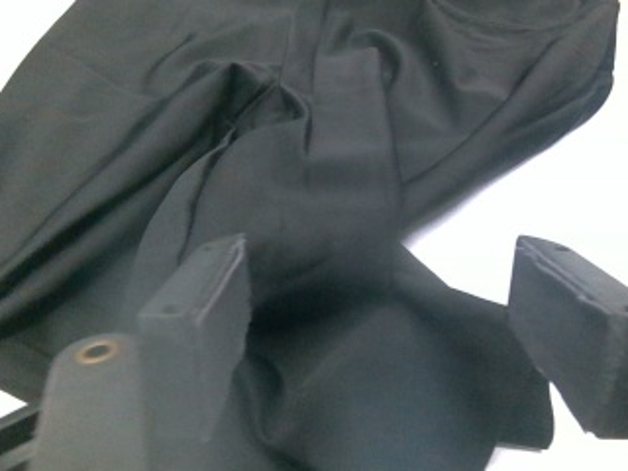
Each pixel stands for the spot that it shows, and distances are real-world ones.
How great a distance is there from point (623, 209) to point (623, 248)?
0.02 metres

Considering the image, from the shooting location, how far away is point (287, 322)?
15.7cm

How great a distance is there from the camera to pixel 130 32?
0.798 feet

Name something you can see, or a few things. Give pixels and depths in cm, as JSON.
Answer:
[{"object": "black fabric", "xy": [220, 126], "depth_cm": 20.1}]

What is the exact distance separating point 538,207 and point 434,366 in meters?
0.09

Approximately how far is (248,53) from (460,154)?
125 millimetres

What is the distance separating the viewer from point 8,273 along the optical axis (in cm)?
16.2

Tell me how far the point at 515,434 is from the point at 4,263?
187mm

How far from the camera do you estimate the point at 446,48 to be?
219 millimetres

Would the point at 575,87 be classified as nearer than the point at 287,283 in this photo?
No

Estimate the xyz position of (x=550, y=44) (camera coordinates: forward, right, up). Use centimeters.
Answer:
(21.7, 12.6, 10.2)

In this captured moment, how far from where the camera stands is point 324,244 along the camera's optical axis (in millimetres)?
164

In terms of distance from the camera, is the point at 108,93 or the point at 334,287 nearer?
the point at 334,287

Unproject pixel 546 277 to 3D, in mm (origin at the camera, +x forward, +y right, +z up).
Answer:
(82, 46, -8)

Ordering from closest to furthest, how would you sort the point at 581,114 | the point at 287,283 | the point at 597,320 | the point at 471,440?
the point at 597,320
the point at 471,440
the point at 287,283
the point at 581,114

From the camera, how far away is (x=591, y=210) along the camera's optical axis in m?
0.17

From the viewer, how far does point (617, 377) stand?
0.214 feet

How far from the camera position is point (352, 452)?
0.386 ft
